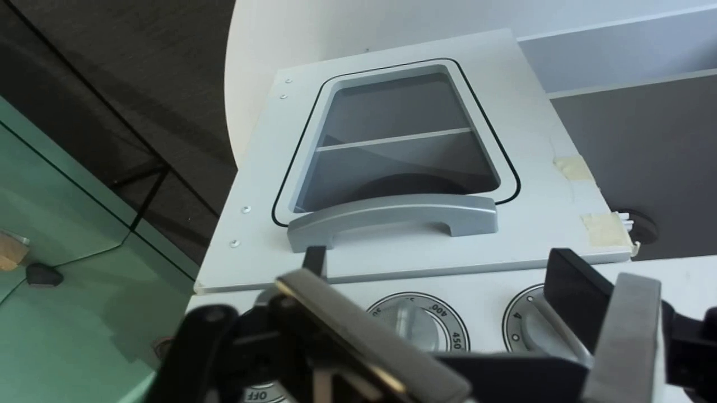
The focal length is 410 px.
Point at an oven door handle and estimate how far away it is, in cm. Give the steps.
Pixel: (464, 211)
Edges: (287, 230), (496, 208)
Apparent span = sqrt((496 - 287)^2 + (230 - 208)^2) = 210 px
Actual span ≈ 12.1 cm
Distance from the camera = focal length * actual span / apparent span = 410 * 12.1 / 210 = 23.6 cm
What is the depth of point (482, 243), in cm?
23.2
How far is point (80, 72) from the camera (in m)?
1.32
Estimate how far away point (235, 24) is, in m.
0.49
